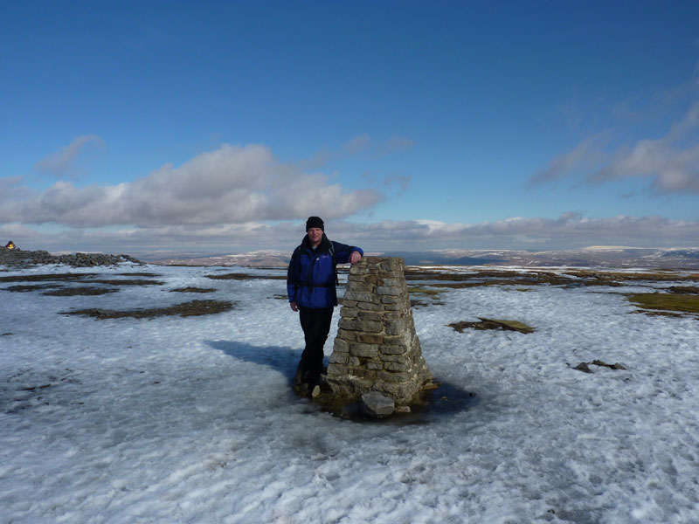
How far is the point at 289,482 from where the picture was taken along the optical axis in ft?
16.6

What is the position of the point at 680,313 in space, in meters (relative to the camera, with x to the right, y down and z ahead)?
(16.16, 2.54, 17.53)

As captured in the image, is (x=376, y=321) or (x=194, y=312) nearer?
(x=376, y=321)

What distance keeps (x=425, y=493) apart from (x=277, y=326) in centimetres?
1201

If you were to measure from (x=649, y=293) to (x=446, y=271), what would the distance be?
1561 inches

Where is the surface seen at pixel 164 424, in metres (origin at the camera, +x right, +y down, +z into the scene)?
(-3.51, 3.08, 6.81)

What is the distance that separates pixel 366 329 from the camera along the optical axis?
8.10m

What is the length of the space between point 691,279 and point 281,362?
55.2 metres

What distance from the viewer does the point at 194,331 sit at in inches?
582

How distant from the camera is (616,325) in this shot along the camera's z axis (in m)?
15.4

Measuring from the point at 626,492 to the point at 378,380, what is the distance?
4457 mm

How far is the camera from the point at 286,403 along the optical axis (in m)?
7.97

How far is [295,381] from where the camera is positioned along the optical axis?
352 inches

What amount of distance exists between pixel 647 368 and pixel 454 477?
8.20 metres

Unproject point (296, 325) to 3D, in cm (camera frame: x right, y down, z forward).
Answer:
(-237, 284, 1608)

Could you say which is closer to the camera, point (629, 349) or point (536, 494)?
point (536, 494)

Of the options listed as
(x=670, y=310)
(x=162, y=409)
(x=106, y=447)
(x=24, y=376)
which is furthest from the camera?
(x=670, y=310)

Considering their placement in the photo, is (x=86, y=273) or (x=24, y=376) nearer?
(x=24, y=376)

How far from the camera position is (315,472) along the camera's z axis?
534cm

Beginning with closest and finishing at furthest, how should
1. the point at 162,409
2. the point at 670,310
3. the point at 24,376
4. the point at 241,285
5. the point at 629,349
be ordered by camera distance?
the point at 162,409 < the point at 24,376 < the point at 629,349 < the point at 670,310 < the point at 241,285

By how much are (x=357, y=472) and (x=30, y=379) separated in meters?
8.99

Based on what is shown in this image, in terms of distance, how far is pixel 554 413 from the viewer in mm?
7305

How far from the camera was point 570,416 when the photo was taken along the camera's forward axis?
7.16 m
